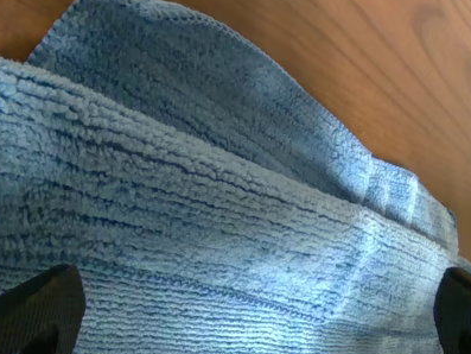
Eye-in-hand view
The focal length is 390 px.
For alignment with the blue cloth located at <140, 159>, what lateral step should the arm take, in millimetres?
33 millimeters left
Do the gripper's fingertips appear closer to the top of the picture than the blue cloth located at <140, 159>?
no
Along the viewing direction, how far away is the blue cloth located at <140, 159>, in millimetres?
112 millimeters
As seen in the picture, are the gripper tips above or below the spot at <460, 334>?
above
